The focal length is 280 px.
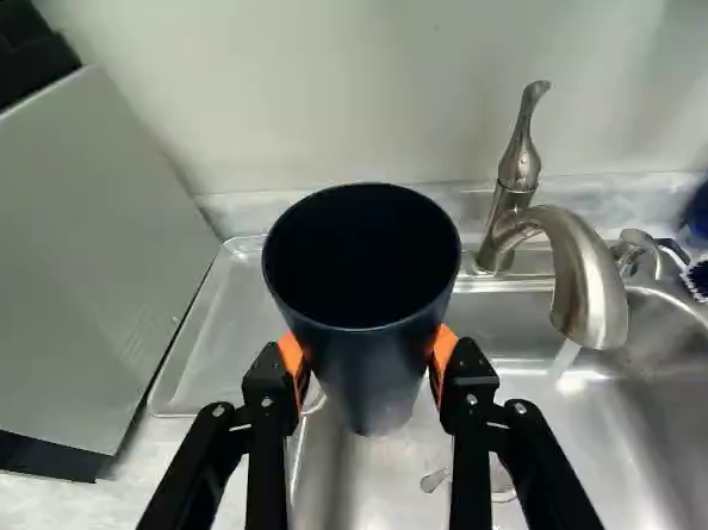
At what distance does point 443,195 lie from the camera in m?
0.47

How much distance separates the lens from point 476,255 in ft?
1.50

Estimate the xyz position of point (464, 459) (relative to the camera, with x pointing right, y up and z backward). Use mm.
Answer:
(39, -68, -95)

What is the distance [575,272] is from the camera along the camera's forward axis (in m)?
0.21

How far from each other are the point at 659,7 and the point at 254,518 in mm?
553

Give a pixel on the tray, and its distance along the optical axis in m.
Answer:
[217,342], 0.434 m

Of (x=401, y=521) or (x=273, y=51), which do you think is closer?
(x=273, y=51)

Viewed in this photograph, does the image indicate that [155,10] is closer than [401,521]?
Yes

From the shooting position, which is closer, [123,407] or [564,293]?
[564,293]

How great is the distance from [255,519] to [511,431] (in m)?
0.10

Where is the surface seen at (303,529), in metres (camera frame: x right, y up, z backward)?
(-0.059, -0.310, -0.321)

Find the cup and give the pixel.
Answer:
(373,347)

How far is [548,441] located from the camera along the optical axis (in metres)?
0.10

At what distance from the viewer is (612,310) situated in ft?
0.63

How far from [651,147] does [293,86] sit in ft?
1.73

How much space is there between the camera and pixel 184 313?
1.444ft

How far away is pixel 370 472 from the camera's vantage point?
46.1 centimetres

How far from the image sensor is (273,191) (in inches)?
20.52

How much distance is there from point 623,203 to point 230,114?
629 millimetres
